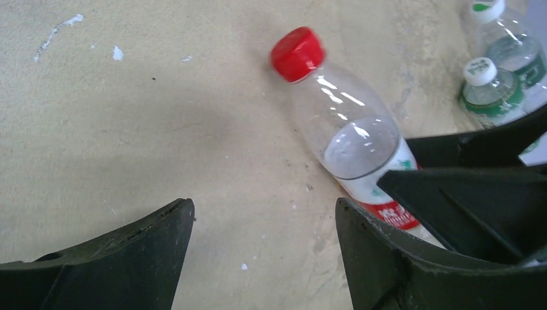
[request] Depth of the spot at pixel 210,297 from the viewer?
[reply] roughly 19.9 centimetres
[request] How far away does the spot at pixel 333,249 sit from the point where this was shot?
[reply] roughly 27.2 centimetres
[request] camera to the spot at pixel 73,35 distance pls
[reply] roughly 13.3 centimetres
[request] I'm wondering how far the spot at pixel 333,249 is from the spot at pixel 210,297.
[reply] roughly 12.7 centimetres
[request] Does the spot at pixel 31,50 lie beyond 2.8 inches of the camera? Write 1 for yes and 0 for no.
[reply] 1
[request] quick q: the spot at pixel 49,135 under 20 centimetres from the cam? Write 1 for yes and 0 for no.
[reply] 1
